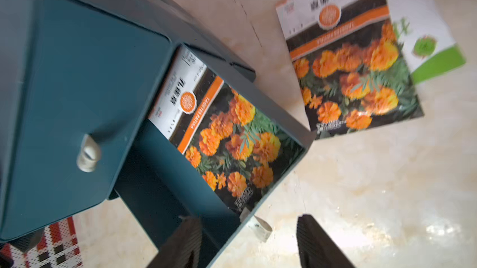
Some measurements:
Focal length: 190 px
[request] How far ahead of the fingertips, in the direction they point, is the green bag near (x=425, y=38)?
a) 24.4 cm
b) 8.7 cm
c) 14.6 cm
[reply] c
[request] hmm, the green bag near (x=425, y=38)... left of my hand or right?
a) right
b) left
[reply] a
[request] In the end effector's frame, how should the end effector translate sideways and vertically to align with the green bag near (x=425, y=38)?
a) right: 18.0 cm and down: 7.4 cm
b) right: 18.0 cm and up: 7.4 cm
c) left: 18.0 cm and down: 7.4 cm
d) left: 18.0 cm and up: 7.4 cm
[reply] b
